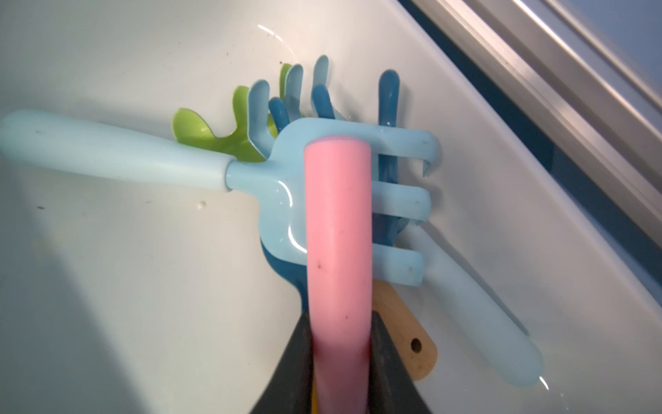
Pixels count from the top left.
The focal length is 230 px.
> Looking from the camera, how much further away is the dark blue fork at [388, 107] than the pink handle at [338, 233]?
The dark blue fork at [388, 107] is 3.8 cm farther back.
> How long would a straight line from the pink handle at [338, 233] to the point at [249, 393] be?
It's about 9.2 cm.
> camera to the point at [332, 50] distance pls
13.4 cm, roughly.
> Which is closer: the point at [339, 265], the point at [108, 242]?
Going with the point at [339, 265].
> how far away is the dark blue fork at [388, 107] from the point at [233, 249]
Around 10.0 cm, point to point.
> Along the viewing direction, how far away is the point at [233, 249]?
The point at [233, 249] sits about 11.8 cm away.
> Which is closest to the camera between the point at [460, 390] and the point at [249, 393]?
The closer one is the point at [249, 393].
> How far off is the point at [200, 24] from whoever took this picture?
The point at [200, 24] sits about 12.3 cm away.
